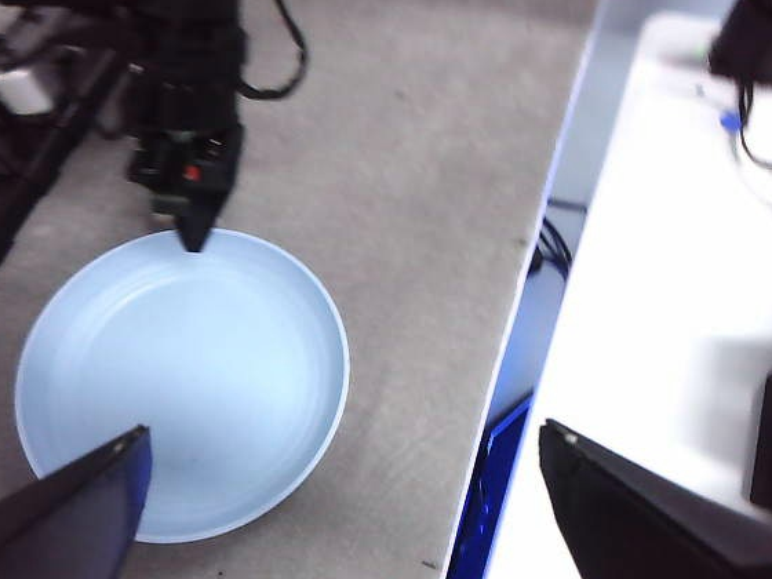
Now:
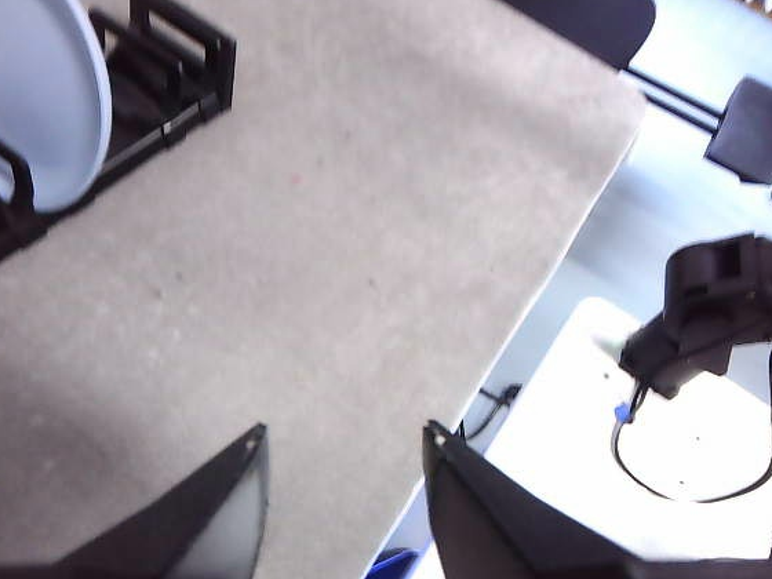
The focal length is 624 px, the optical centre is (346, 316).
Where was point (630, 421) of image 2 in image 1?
[746, 126]
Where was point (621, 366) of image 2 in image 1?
[713, 72]
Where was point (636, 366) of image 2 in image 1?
[731, 65]
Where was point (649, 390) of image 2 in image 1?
[756, 84]
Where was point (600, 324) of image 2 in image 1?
[675, 40]
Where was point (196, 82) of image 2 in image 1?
out of view
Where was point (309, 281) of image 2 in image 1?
[333, 118]
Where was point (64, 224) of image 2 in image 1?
[72, 158]
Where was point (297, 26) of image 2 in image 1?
out of view
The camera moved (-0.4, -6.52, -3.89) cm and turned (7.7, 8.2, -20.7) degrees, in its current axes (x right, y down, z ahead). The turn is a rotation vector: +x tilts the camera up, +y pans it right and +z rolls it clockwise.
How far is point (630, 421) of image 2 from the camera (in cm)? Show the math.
In image 1: (746, 126)
Lens distortion: small
Without the rotation = (746, 126) rotated by (-7.7, -8.2, 20.7) degrees = (648, 347)
Parallax in y = 347 - 421 = -74 px
Pixels from centre = 347 - 316 = 31 px
Depth = (focal length * move down - pixels from centre * move ahead) / parallax = (624 * (-6.52) - 31 * (-3.89)) / (-74) = (-4068.48 - (-120.59)) / (-74) = -3947.89 / (-74) = 53.3 cm
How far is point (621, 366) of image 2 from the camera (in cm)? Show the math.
In image 1: (713, 72)
Lens distortion: small
Without the rotation = (713, 72) rotated by (-7.7, -8.2, 20.7) degrees = (636, 291)
Parallax in y = 291 - 366 = -75 px
Pixels from centre = 291 - 316 = -25 px
Depth = (focal length * move down - pixels from centre * move ahead) / parallax = (624 * (-6.52) - (-25) * (-3.89)) / (-75) = (-4068.48 - 97.25) / (-75) = -4165.73 / (-75) = 55.5 cm
